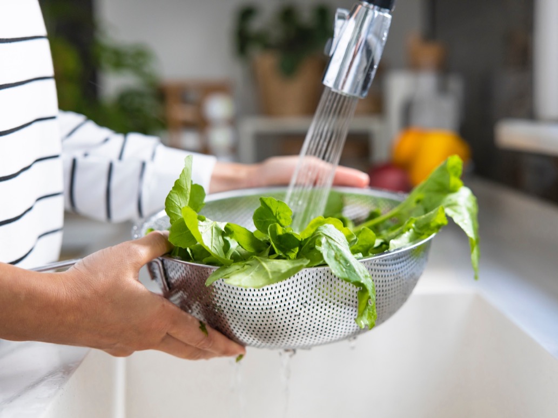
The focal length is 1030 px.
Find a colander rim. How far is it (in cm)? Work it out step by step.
Location: (279, 189)
Opposite edges: (136, 223), (432, 235)
Size in pixels = √((432 - 136)² + (235 - 223)²) = 296 px
Physical size ≈ 25.8 cm
Depth = focal length · physical size / size in pixels = 1030 · 25.8 / 296 = 89.8 cm
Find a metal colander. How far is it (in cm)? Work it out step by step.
Location: (294, 296)
Opposite edges: (159, 283), (418, 278)
Size in pixels = √((418 - 159)² + (283 - 278)²) = 259 px
Physical size ≈ 18.1 cm
Depth = focal length · physical size / size in pixels = 1030 · 18.1 / 259 = 72.0 cm
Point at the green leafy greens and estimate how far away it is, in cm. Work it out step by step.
Location: (317, 236)
Opposite edges: (169, 241), (476, 223)
Size in pixels = √((476 - 169)² + (241 - 223)²) = 308 px
Physical size ≈ 21.0 cm
Depth = focal length · physical size / size in pixels = 1030 · 21.0 / 308 = 70.2 cm
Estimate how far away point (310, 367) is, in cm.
92.5
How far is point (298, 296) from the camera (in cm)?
69.2
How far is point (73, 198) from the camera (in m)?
0.967
